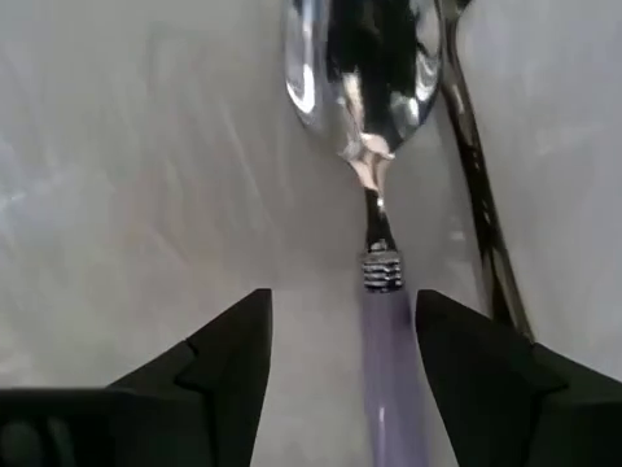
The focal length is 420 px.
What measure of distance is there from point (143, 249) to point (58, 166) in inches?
1.16

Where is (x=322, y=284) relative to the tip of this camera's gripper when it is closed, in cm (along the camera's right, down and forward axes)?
(-0.6, -0.5, 0.8)

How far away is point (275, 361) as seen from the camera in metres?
0.12

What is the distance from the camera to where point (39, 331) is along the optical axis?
0.397 feet

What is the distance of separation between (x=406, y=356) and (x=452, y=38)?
84 mm

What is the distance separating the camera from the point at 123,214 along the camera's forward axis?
0.362 ft

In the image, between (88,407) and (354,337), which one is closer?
(88,407)

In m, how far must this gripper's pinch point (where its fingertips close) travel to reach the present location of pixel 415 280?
0.02

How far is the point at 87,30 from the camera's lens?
0.316ft

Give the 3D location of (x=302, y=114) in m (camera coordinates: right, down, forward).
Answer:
(-0.002, -0.029, 0.102)

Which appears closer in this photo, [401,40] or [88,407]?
[88,407]

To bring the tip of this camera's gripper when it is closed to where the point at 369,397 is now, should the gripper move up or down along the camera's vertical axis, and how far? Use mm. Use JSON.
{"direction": "down", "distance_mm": 31}

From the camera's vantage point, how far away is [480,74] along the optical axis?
10.0 cm

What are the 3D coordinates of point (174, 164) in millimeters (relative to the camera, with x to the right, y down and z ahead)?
(-35, -18, 106)

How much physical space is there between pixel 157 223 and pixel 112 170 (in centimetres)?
1.7

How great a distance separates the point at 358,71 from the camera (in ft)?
0.32

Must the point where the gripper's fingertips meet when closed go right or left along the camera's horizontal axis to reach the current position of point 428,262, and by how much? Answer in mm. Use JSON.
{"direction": "right", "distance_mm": 22}

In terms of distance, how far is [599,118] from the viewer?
103 mm

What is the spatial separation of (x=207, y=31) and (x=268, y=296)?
0.06 m

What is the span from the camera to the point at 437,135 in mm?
105

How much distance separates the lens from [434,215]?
111mm

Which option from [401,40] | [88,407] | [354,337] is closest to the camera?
[88,407]

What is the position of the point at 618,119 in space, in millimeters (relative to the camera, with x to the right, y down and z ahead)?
(76, -28, 103)

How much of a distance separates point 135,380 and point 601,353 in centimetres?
12.9

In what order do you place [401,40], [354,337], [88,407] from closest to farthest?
[88,407] → [401,40] → [354,337]
